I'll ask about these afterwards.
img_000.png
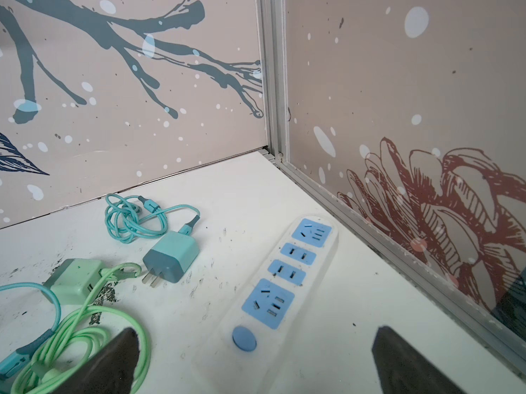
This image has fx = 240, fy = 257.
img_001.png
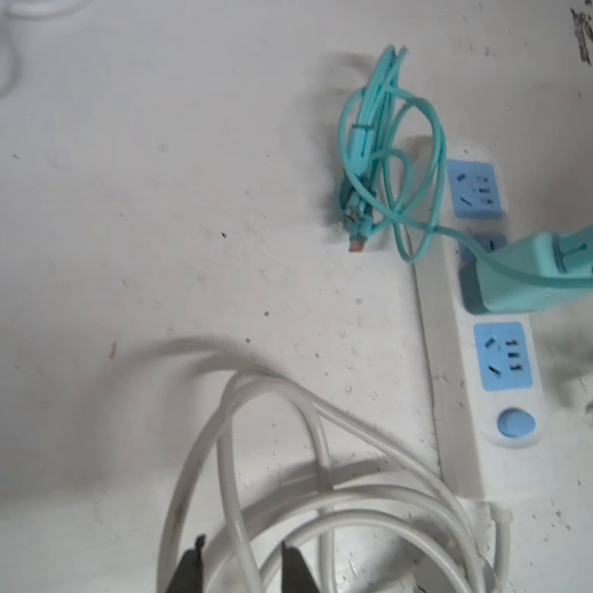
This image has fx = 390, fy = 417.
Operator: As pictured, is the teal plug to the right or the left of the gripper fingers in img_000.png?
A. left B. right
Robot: A.
